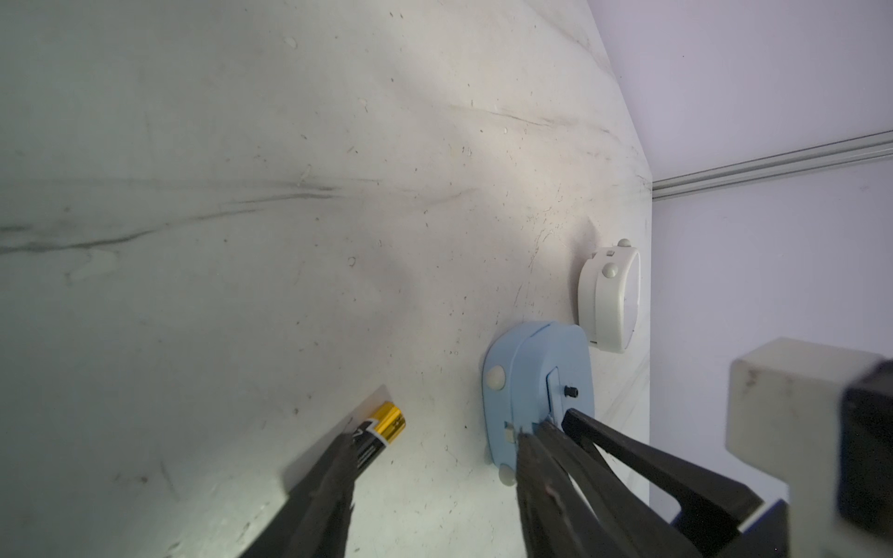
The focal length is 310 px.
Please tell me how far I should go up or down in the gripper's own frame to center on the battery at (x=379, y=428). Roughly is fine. down: 1 in
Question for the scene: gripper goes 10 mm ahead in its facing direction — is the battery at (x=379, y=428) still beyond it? yes
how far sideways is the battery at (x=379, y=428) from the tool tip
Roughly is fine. left: 1 in
